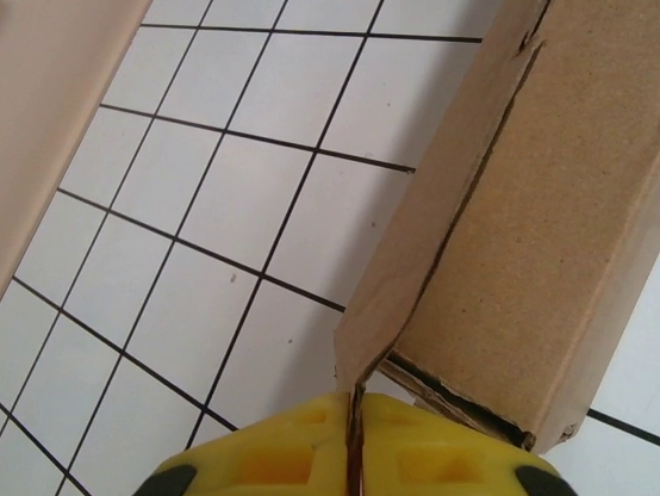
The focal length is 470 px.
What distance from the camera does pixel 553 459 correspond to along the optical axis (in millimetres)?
220

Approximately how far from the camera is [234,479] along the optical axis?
0.208 feet

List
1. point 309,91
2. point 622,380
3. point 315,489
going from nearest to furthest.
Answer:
point 315,489 < point 622,380 < point 309,91

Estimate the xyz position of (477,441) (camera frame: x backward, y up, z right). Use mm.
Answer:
(-71, -29, 22)

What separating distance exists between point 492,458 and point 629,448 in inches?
7.50

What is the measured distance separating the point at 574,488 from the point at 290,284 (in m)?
0.199

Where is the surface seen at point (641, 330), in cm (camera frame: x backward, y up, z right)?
(-21.8, -4.0, 14.9)

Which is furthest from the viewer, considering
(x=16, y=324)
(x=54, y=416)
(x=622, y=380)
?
(x=16, y=324)

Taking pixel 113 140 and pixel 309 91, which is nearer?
pixel 309 91

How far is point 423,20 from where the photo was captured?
1.104ft

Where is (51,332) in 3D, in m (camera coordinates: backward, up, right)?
(-0.434, -0.076, -0.252)

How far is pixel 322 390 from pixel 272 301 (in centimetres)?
7.2

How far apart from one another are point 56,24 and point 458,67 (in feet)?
1.387

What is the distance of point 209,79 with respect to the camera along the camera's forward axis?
1.422 feet

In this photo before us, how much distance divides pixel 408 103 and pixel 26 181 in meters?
0.420

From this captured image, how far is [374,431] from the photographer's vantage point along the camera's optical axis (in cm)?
7.4

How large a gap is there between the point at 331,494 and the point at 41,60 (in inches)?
22.35

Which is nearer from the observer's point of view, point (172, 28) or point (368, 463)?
point (368, 463)

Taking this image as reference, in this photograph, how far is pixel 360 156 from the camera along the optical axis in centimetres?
32.8

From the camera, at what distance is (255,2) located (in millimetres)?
435

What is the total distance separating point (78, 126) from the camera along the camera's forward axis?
0.518m

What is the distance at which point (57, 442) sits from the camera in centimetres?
38.7

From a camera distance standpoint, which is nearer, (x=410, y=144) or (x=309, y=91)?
(x=410, y=144)
